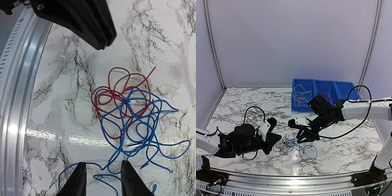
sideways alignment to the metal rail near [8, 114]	left by 17.6 cm
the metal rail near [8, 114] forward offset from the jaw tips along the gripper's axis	12.4 cm
